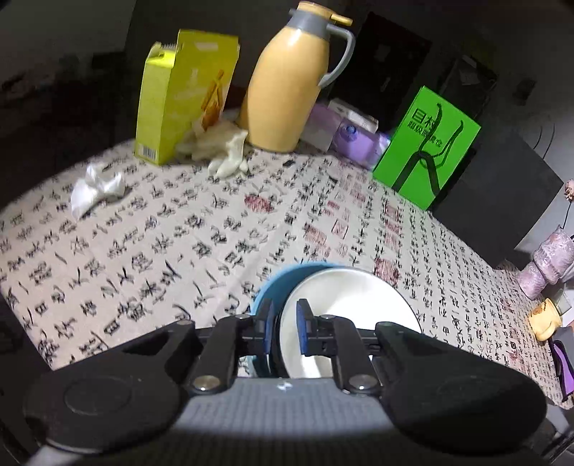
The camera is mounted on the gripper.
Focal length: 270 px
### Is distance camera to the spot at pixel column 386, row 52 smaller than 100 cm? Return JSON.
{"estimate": false}

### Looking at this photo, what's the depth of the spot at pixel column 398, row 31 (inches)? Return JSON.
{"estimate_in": 121.6}

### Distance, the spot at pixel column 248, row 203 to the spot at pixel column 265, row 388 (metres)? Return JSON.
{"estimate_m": 0.346}

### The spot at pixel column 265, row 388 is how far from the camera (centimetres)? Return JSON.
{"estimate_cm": 6.1}

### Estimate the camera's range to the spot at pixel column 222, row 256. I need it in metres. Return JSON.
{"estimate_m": 0.302}

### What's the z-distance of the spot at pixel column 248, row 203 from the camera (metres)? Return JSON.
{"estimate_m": 0.390}

